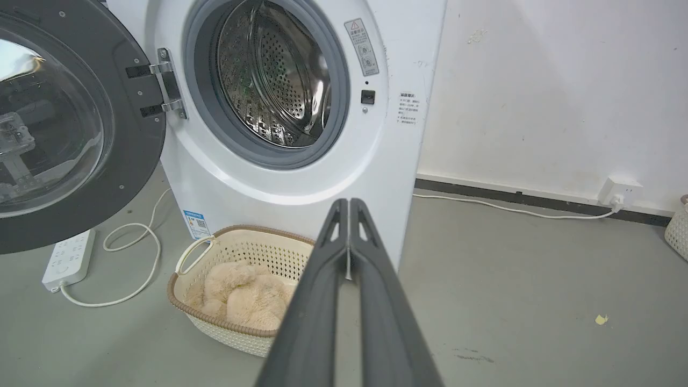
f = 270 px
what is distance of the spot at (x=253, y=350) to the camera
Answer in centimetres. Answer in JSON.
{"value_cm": 50.3}

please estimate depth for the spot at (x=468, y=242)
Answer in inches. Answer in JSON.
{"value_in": 32.2}

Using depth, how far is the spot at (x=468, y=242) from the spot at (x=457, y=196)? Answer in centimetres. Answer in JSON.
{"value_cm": 24.6}

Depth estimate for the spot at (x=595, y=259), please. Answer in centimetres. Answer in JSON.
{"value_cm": 74.6}

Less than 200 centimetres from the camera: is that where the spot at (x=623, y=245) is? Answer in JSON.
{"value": true}

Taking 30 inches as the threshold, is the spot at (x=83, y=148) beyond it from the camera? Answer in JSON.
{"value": false}

